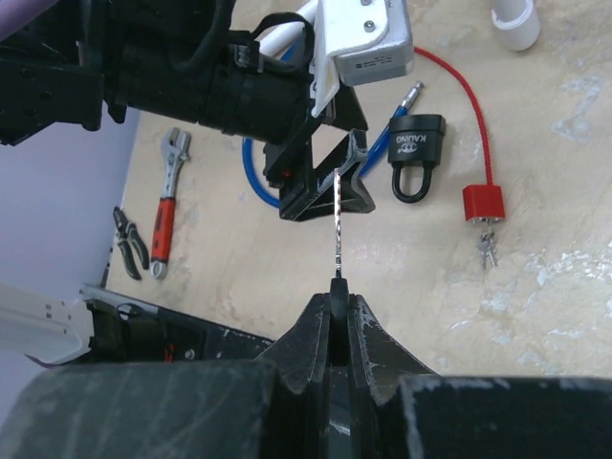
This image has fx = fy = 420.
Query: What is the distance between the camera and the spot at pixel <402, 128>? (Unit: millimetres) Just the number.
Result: 418
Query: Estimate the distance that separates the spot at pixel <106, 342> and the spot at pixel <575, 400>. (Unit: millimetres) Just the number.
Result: 590
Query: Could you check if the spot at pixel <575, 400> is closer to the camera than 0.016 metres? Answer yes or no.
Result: No.
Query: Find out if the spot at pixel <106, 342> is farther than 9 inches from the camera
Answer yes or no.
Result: Yes.
